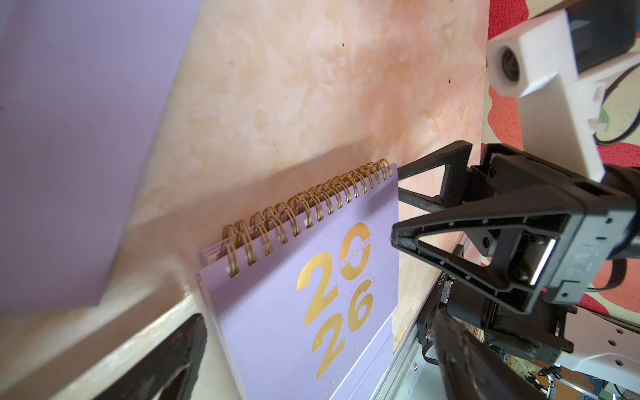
The straight-line distance between the gripper tips and the lilac cover at <261, 307> is 2.7 centimeters.
In the pointing direction, the distance still to close between the jaws and the lilac calendar at <298, 277> is 2.5 centimeters.
The sideways correction needed to align the end effector with the lilac calendar at <298, 277> is 0.9 centimeters left.
